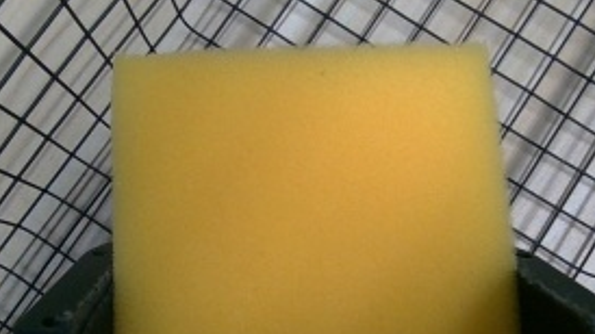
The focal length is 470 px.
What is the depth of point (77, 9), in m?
0.145
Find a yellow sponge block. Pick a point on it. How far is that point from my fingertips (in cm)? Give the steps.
Where the fingertips would meet: pixel (303, 267), depth: about 11.4 cm
Yellow sponge block: pixel (318, 328), depth: about 7.5 cm
Forward = object depth - fingertip depth = 7.5 - 11.4 = -3.9 cm
Right of the fingertips: about -0.1 cm
Down from the fingertips: about 0.7 cm
Total distance = sqrt(forward^2 + right^2 + down^2) = sqrt((-3.9)^2 + (-0.1)^2 + 0.7^2) = 4.0 cm
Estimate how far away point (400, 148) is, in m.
0.078
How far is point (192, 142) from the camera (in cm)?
7.7
